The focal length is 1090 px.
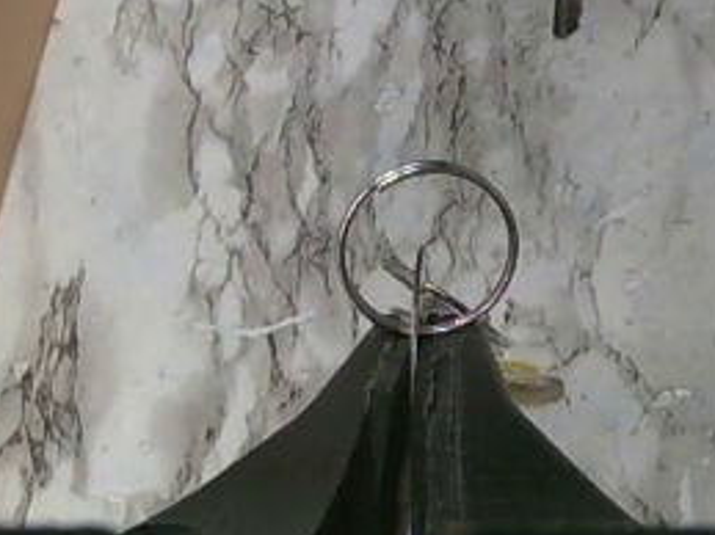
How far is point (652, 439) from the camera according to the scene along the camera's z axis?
0.921 ft

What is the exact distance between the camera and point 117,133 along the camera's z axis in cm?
38.2

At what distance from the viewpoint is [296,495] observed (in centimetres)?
8.6

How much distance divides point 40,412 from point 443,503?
0.296m

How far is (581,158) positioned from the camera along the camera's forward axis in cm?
31.3

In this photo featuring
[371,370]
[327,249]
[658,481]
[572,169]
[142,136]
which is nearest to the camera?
[371,370]

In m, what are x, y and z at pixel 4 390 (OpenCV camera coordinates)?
(-0.113, 0.039, 0.365)

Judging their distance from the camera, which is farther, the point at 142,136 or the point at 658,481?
the point at 142,136

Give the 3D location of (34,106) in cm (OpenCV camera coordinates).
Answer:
(-11.5, -5.8, 40.0)

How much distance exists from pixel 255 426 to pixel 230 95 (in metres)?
0.114

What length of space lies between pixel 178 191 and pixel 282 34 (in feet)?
0.209

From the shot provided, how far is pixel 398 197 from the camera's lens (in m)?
0.333

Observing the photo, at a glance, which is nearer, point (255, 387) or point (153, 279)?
point (255, 387)

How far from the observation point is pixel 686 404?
0.920 feet

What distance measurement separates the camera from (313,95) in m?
0.356

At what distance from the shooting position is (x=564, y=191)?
0.312 m

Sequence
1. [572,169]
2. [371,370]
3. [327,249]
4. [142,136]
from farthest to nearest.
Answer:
1. [142,136]
2. [327,249]
3. [572,169]
4. [371,370]

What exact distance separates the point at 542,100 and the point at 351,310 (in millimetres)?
86

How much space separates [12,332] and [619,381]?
0.661ft

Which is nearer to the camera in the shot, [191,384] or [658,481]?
[658,481]

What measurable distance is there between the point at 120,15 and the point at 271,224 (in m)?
0.111

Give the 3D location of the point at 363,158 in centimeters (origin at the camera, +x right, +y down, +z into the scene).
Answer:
(0.2, -3.4, 34.2)

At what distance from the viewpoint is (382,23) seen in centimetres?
35.5
